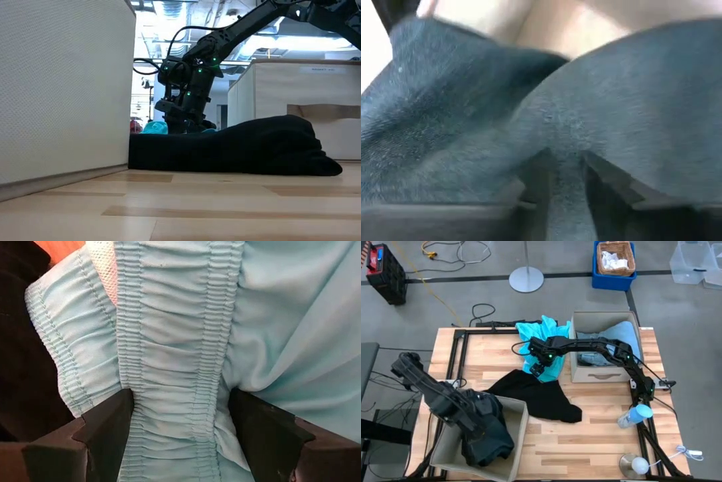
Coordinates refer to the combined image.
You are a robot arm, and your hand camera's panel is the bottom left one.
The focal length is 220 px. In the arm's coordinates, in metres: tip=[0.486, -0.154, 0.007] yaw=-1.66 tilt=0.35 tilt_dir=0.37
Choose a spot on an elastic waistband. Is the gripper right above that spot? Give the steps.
Elastic waistband: at (171, 415)
Spot straight below the gripper: (180, 399)
Offset right in the picture ≈ -0.003 m
Offset up in the picture ≈ -0.006 m
Picture right, in the arm's axes = (cos(yaw), sin(yaw)) = (cos(-1.66), sin(-1.66)) = (-0.089, -0.996)
Picture up, in the arm's axes = (-sin(yaw), cos(yaw)) = (0.996, -0.089)
Move = offset right × picture right + offset up × picture up = -0.003 × (-0.089, -0.996) + (-0.006) × (0.996, -0.089) = (-0.006, 0.004) m
Goal = tip + move = (0.486, -0.154) + (-0.006, 0.004) = (0.480, -0.150) m
Length of the move = √((-0.006)² + 0.004²) = 0.007 m
Lined up (within 0.02 m)? 0.007 < 0.02, so yes
